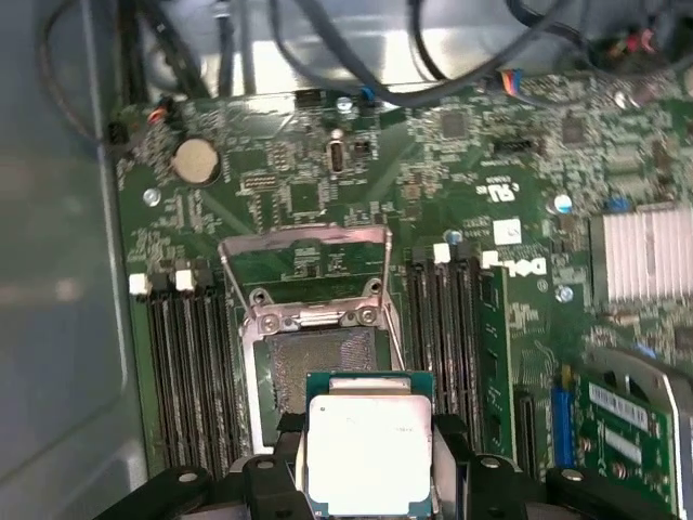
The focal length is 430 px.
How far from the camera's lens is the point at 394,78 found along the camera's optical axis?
8.60 inches

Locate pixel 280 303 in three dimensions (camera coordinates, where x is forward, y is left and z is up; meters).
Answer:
(0.208, 0.032, -0.019)

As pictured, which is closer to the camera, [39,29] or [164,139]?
[39,29]

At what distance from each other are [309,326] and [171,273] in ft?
0.222

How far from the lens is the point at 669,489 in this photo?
145 mm

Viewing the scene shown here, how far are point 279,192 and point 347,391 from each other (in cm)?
10.4

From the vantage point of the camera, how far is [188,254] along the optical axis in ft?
0.679

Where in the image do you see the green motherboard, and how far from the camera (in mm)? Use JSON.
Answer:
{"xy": [324, 183], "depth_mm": 207}

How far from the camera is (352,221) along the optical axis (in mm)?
208

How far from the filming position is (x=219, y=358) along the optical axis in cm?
20.7

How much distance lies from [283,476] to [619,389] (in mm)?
141

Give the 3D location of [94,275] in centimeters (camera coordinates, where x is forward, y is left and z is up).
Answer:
(18.5, 11.0, -0.5)

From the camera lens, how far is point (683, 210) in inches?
8.04

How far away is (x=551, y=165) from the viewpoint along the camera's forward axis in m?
0.209

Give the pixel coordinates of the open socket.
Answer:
[319,364]

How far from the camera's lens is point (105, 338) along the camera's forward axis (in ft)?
0.618

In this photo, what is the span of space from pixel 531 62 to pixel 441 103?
0.055m

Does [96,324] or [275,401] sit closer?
[96,324]

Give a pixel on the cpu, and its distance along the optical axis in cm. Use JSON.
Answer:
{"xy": [368, 464], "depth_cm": 14.2}

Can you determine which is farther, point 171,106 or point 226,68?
point 226,68
